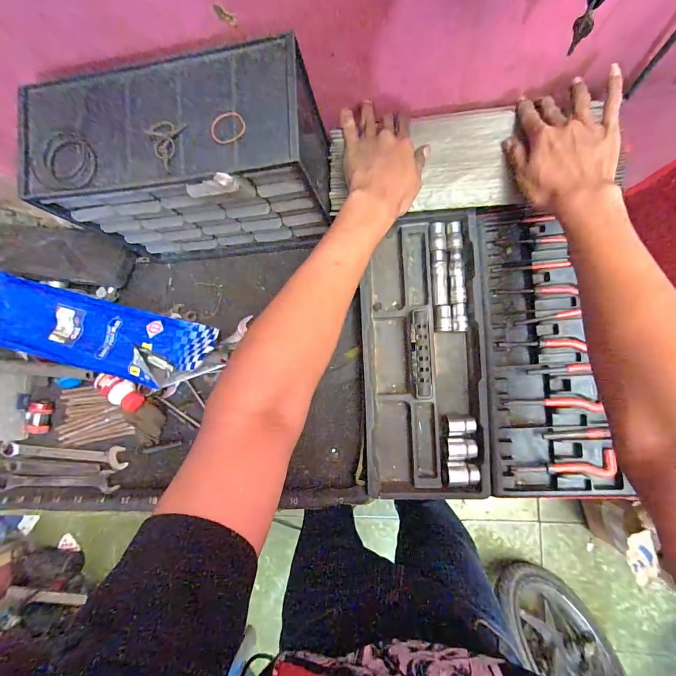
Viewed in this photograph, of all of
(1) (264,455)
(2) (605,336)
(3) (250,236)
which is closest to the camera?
(1) (264,455)

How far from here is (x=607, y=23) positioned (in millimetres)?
379

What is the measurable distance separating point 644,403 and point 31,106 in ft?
2.021

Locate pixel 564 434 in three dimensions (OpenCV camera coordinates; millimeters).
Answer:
(290, 124, 430)

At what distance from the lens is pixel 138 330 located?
0.543m

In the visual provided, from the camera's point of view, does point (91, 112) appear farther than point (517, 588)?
No

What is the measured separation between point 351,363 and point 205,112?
0.336 m

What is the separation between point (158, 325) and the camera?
54.7 centimetres

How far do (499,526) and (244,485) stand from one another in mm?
1202

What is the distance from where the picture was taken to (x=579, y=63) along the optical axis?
41.9cm

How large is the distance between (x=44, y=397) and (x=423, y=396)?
604 millimetres

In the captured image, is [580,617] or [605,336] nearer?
[605,336]

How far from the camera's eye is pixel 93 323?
541 mm

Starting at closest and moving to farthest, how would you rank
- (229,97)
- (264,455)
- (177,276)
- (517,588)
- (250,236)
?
(264,455)
(229,97)
(250,236)
(177,276)
(517,588)

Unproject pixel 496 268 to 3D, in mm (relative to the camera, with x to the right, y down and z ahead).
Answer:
(216, -92, 475)

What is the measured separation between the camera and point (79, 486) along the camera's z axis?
21.95 inches

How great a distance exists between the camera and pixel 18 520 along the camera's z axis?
1418mm

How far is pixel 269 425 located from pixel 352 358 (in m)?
0.280

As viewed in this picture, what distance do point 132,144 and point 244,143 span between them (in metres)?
0.118

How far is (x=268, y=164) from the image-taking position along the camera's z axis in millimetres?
344

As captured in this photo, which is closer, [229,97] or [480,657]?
[480,657]

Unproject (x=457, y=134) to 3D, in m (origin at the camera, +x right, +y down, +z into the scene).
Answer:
(0.152, -0.252, 0.453)

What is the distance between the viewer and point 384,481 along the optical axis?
480 millimetres
